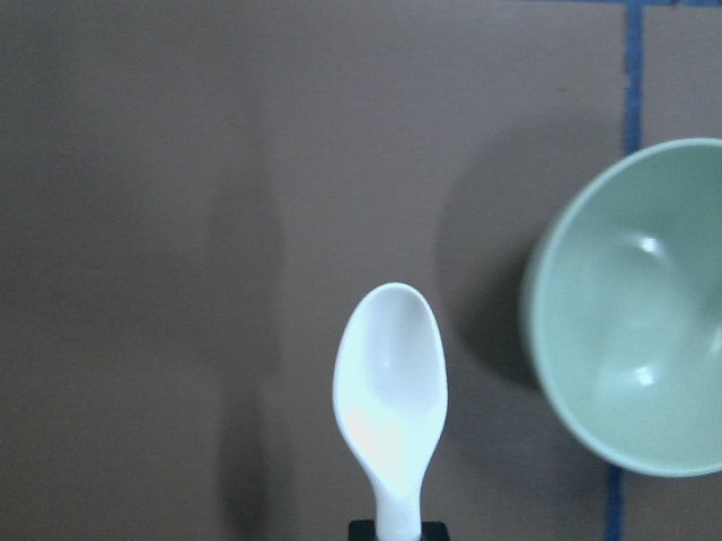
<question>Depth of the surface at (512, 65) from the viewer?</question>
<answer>That's 10.3 inches.</answer>
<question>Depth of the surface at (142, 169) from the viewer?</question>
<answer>That's 9.7 inches.</answer>
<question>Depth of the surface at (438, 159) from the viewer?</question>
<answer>That's 10.2 inches.</answer>
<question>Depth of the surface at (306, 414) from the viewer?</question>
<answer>That's 10.0 inches.</answer>
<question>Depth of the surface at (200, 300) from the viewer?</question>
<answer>That's 9.8 inches.</answer>
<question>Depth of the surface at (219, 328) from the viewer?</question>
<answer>That's 9.8 inches.</answer>
